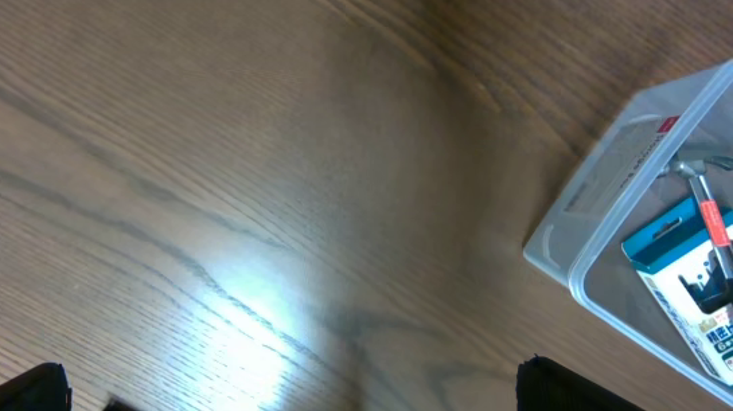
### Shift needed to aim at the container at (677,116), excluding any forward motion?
229 millimeters to the right / 17 millimeters up

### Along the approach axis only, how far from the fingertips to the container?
198 millimeters

